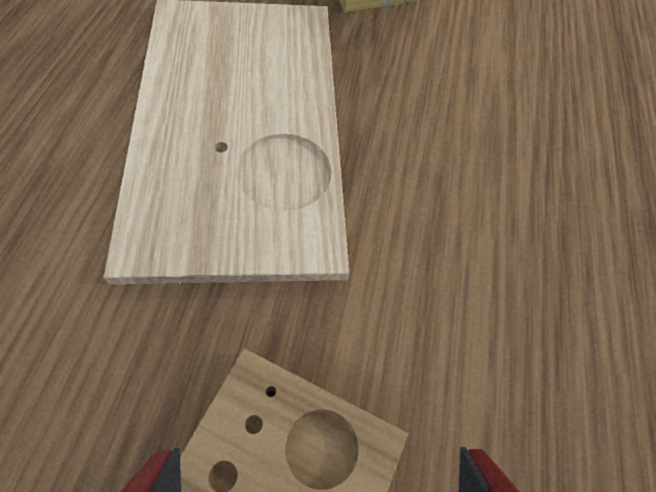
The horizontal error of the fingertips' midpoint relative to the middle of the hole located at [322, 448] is 0.010 m.
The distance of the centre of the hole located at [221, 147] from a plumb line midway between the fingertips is 0.170 m.
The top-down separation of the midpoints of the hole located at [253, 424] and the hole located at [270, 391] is 0.014 m.
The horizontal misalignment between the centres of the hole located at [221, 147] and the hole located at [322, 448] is 0.163 m.
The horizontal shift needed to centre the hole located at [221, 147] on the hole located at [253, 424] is 0.147 m.
